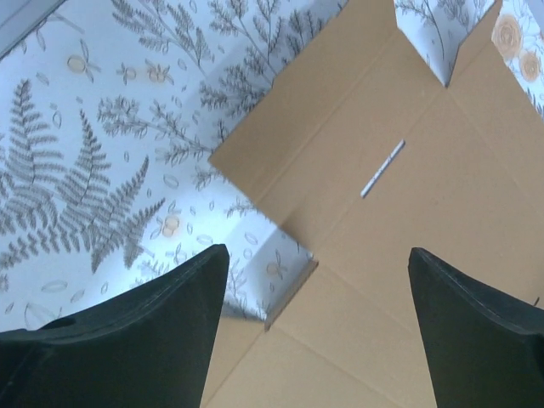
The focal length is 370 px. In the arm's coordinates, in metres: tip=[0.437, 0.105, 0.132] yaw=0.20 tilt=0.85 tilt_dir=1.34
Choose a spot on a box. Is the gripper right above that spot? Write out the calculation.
Box: at (478, 197)
Going straight down, the gripper lands at: (247, 214)
Offset right in the image ≈ 0.220 m
Offset up in the image ≈ 0.005 m
Image right, in the arm's axes = (cos(yaw), sin(yaw)) = (cos(0.20), sin(0.20)) = (0.980, 0.199)
Image up, in the arm's axes = (-sin(yaw), cos(yaw)) = (-0.199, 0.980)
Move = offset right × image right + offset up × image up = 0.220 × (0.980, 0.199) + 0.005 × (-0.199, 0.980) = (0.215, 0.049) m
Goal = tip + move = (0.437, 0.105) + (0.215, 0.049) = (0.652, 0.154) m
Length of the move = √(0.215² + 0.049²) = 0.221 m
Lined up (within 0.02 m)? 0.221 ≥ 0.02, so no
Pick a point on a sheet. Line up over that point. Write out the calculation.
Sheet: at (102, 112)
Going straight down, the gripper lands at: (247, 214)
Offset right in the image ≈ -0.087 m
Offset up in the image ≈ 0.067 m
Image right, in the arm's axes = (cos(yaw), sin(yaw)) = (cos(0.20), sin(0.20)) = (0.980, 0.199)
Image up, in the arm's axes = (-sin(yaw), cos(yaw)) = (-0.199, 0.980)
Move = offset right × image right + offset up × image up = -0.087 × (0.980, 0.199) + 0.067 × (-0.199, 0.980) = (-0.099, 0.048) m
Goal = tip + move = (0.437, 0.105) + (-0.099, 0.048) = (0.338, 0.153) m
Length of the move = √((-0.099)² + 0.048²) = 0.110 m
Lined up before the move (within 0.02 m)? 0.110 ≥ 0.02, so no
